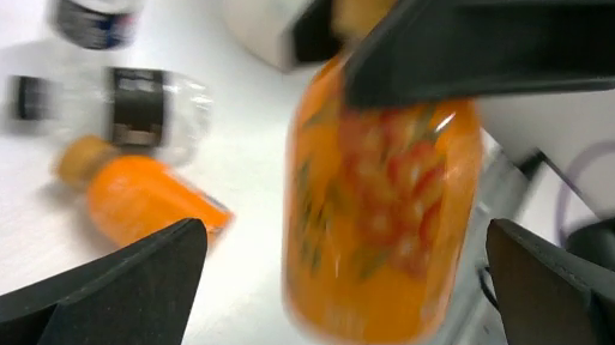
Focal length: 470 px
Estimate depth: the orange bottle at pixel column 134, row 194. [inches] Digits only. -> 12.1
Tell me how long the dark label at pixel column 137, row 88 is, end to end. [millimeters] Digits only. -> 58
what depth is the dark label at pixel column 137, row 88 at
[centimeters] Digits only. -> 34.4
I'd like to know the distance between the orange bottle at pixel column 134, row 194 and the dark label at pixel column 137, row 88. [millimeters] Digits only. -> 87
